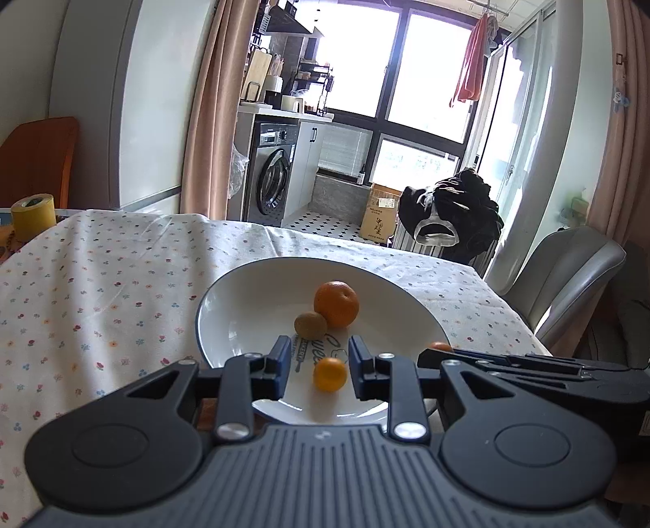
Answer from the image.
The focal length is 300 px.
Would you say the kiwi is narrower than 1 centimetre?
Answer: No
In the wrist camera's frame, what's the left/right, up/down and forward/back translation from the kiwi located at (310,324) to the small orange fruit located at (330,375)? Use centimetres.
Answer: Right by 1.5 centimetres, down by 2.9 centimetres, back by 4.7 centimetres
